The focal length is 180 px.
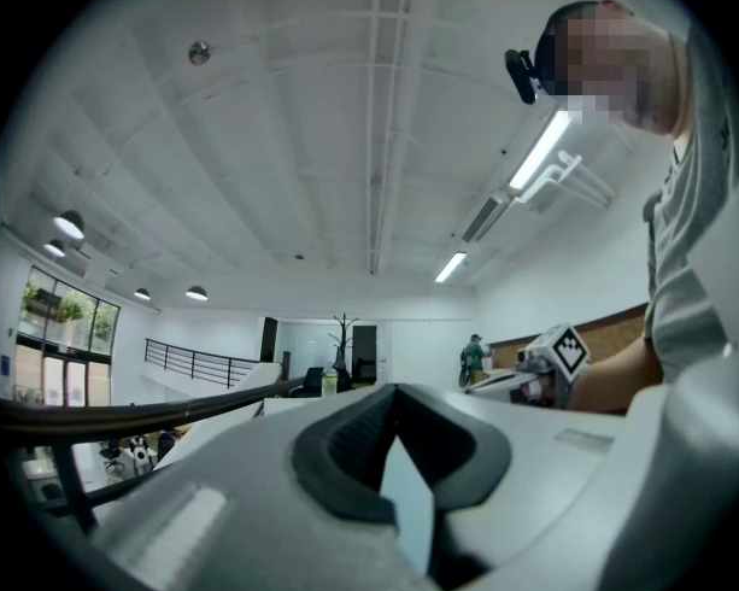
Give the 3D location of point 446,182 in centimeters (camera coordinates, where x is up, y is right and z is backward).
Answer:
(171.5, 114.3, -234.3)

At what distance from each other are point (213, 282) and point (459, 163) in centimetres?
700.1

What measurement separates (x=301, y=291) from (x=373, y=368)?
3272mm

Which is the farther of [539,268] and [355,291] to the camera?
[355,291]

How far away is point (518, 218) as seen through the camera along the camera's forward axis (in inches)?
76.35

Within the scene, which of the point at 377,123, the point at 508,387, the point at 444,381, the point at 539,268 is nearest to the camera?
the point at 508,387

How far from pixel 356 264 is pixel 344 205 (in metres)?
2.081

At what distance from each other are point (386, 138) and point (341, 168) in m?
0.905

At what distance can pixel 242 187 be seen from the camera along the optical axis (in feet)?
8.520

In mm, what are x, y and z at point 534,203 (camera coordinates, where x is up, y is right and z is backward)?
(1256, 2207, -1732)

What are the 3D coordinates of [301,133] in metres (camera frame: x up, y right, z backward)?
(2.081, -0.912, -1.824)

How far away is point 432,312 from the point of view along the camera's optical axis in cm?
481.2

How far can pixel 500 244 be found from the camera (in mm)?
2547

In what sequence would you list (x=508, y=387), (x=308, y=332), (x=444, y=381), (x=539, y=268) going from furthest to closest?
(x=308, y=332) → (x=444, y=381) → (x=539, y=268) → (x=508, y=387)

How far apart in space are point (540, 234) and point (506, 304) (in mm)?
1774

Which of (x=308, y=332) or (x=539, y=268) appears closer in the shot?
(x=539, y=268)

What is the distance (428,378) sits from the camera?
4356 millimetres

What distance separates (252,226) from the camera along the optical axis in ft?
11.712

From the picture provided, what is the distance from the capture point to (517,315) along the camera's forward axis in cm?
328.2

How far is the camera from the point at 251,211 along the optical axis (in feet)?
10.409

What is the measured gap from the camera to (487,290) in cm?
435.2

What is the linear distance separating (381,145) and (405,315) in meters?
3.870

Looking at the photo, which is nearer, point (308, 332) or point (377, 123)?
point (377, 123)
